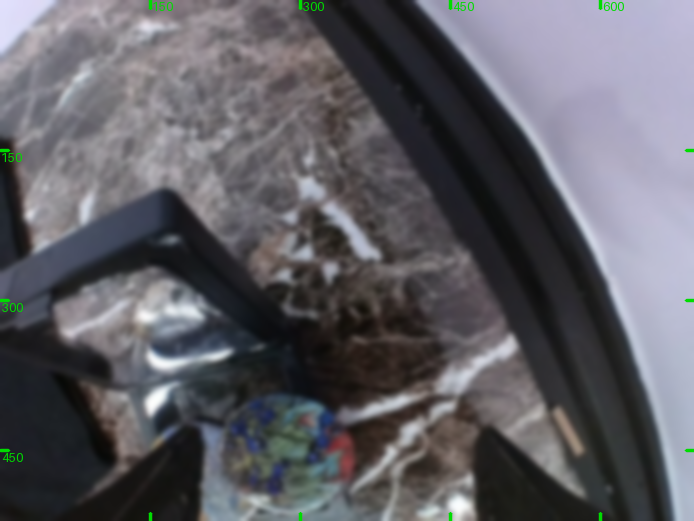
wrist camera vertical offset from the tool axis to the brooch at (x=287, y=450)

That's 1.2 centimetres down, gripper frame.

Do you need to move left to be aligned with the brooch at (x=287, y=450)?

yes

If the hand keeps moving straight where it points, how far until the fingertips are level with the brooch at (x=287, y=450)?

Roughly 0.7 centimetres ahead of the tips.

